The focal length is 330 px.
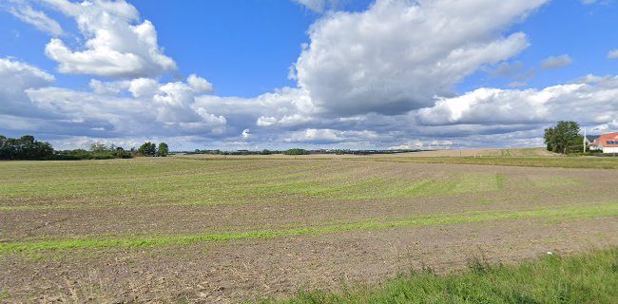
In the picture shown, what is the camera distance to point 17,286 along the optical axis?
26.5 feet

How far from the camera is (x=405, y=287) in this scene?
684 cm

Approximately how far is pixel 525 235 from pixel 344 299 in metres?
10.9

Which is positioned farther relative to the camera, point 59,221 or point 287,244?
point 59,221

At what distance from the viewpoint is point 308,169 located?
54719 mm

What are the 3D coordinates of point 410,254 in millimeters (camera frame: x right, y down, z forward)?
(3420, 3452, 11102)

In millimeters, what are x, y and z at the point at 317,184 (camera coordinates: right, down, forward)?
(883, 3583, 35906)

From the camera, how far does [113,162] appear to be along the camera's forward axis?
210 ft

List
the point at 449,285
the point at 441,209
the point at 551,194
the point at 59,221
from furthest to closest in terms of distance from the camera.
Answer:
1. the point at 551,194
2. the point at 441,209
3. the point at 59,221
4. the point at 449,285

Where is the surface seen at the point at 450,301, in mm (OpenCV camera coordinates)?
(2428, 2575, 5652)

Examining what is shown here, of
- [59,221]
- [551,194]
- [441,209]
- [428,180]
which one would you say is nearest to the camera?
[59,221]

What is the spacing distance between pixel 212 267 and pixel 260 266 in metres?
1.40

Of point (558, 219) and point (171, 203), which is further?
point (171, 203)

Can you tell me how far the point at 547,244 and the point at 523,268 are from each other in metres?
5.08

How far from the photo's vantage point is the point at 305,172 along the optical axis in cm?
5006

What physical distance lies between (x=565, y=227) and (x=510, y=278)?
416 inches

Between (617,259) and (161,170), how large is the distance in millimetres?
53713

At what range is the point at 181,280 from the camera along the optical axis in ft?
28.4

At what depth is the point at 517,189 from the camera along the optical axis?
3247 centimetres

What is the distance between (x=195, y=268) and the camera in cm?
966

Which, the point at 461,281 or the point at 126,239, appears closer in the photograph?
the point at 461,281

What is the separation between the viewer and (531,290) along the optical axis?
20.6ft

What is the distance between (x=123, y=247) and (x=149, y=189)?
64.1 feet
